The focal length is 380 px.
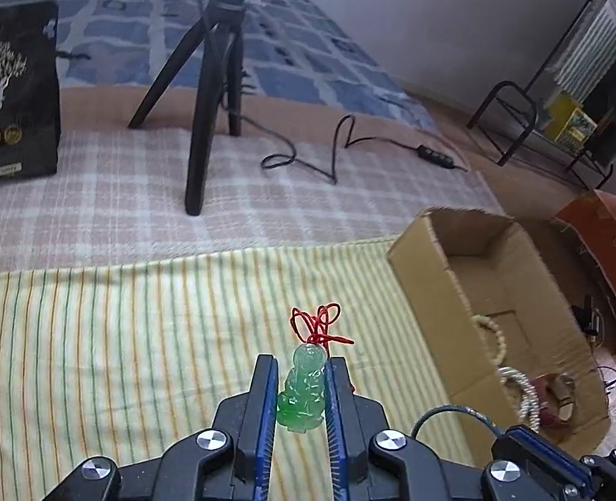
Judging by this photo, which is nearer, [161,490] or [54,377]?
[161,490]

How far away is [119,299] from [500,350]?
33.9 centimetres

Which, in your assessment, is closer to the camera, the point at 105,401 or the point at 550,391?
the point at 105,401

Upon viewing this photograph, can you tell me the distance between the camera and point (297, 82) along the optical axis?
593 mm

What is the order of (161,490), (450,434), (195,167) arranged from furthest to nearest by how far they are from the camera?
(195,167) > (450,434) > (161,490)

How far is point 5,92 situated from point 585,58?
7.301 ft

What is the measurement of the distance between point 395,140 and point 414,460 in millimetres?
531

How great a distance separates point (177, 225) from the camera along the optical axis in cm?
28.9

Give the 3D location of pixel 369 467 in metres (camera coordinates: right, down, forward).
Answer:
(0.014, 0.047, 0.071)

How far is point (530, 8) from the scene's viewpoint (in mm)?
1477

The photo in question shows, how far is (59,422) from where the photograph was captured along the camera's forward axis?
16.3cm

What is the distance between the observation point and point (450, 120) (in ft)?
5.920

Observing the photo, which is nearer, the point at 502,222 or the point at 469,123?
the point at 502,222

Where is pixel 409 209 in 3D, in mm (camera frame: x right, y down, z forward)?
(120, -49, 432)

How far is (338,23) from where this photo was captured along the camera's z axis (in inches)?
56.40

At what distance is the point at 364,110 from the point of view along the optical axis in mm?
614

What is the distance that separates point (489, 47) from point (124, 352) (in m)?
2.196

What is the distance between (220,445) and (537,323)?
0.397 meters

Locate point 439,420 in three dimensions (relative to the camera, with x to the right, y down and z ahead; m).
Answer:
(0.104, 0.131, 0.260)

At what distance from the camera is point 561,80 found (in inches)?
57.98

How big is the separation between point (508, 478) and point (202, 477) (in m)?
0.064

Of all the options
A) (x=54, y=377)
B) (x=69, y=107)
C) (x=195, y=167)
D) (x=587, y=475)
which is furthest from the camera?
(x=69, y=107)

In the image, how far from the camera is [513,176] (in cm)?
168.8
